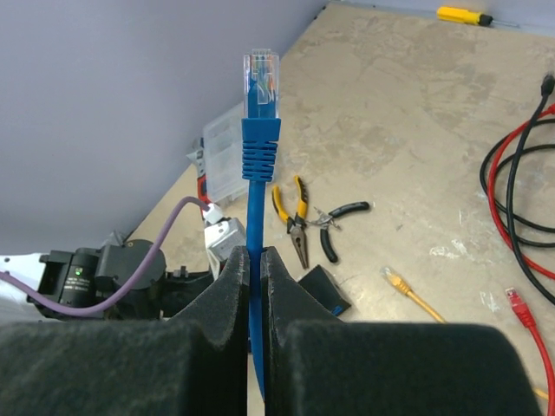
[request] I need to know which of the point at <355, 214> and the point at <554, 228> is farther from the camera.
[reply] The point at <355, 214>.
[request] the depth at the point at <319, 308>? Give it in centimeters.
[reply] 8.6 centimeters.
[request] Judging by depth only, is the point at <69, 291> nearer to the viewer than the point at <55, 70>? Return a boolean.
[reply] True
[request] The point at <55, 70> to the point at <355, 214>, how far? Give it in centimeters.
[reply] 56.8 centimeters.
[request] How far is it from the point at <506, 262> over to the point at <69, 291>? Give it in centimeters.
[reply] 48.7 centimeters.
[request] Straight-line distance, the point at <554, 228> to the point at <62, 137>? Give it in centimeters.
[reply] 77.9 centimeters.
